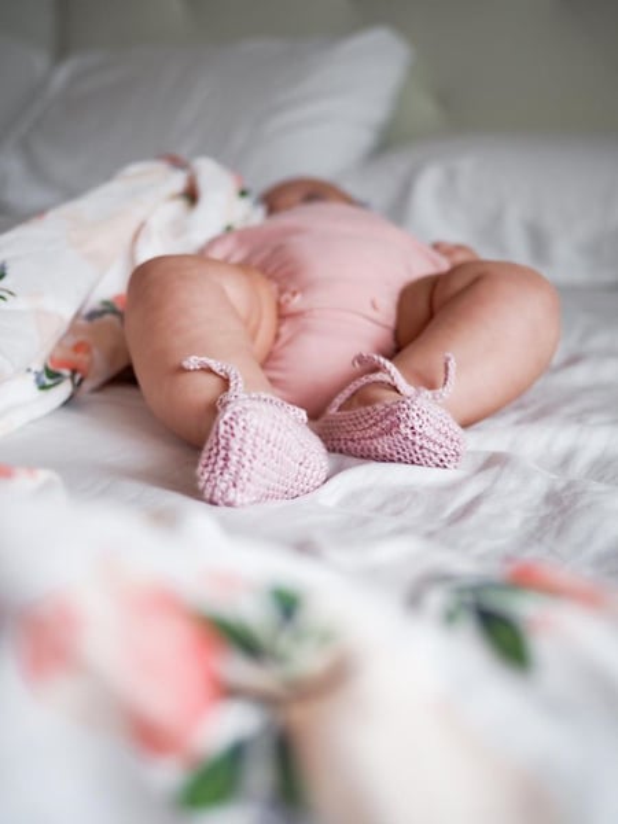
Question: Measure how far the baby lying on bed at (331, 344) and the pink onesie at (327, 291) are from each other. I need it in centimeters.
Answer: Straight line: 4.4 cm.

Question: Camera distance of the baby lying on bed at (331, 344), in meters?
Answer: 0.798 m or so.

